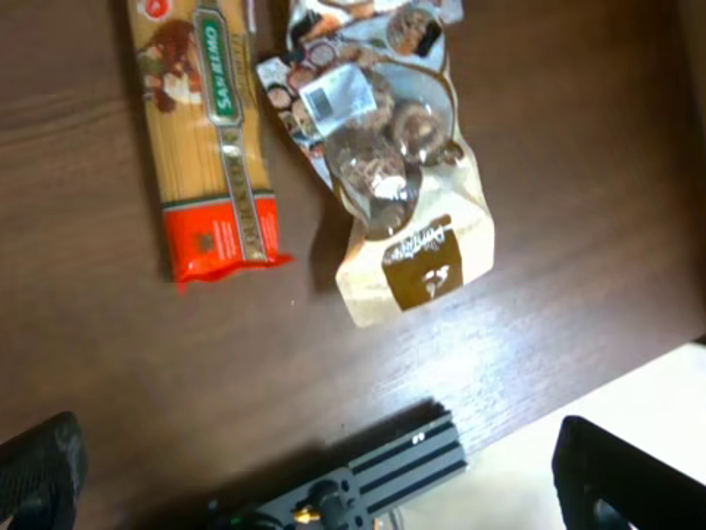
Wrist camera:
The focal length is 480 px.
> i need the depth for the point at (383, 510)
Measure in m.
It's about 0.408m away.
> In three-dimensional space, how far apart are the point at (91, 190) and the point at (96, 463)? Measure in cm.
About 20.9cm.
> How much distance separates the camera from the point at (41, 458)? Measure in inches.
Its depth is about 3.0in.
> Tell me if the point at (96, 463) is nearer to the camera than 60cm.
yes
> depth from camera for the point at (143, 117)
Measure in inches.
13.5in from the camera.
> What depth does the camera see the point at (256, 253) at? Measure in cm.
Estimated at 33.9cm.
